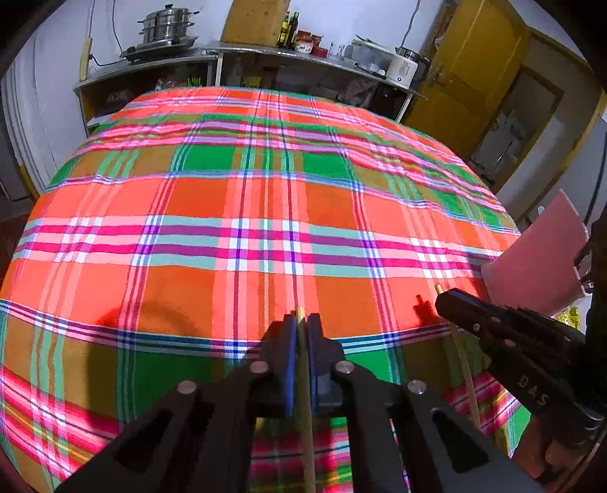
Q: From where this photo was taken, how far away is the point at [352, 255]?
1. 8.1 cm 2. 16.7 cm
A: 2
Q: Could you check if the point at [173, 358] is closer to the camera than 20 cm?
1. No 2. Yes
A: 2
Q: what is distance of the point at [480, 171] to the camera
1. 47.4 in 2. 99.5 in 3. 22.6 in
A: 2
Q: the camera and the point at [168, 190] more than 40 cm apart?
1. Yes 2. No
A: 2
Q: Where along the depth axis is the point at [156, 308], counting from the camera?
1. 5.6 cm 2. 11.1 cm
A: 2
